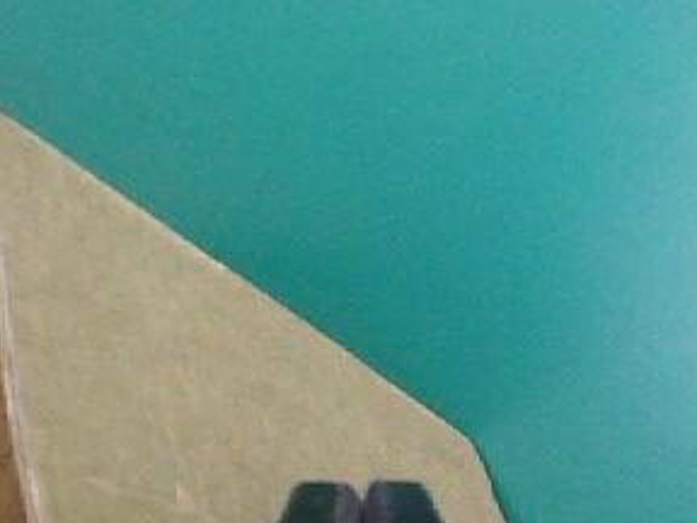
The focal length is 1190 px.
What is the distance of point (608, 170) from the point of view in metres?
0.288

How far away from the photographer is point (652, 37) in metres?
0.288

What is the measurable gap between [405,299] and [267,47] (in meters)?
0.085

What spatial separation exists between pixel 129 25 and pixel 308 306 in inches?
4.26

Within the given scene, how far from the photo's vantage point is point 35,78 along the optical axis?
373 millimetres

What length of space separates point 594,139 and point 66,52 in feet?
0.558

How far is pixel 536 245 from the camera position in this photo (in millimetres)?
293

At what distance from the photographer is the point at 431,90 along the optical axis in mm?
312

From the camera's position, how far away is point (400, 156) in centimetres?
31.3

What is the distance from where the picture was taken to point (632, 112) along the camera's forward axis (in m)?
0.287

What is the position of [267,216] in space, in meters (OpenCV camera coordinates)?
(-0.022, -0.012, 0.327)

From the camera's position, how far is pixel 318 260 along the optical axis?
31.9 centimetres

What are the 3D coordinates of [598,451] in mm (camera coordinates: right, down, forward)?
(58, 44, 280)

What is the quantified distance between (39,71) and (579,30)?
0.171 meters

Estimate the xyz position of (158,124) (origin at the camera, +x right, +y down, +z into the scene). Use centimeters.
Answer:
(-5.6, -4.0, 34.9)

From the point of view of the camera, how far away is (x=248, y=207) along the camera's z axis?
1.084ft

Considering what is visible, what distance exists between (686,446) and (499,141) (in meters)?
0.087

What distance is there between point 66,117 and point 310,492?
272mm
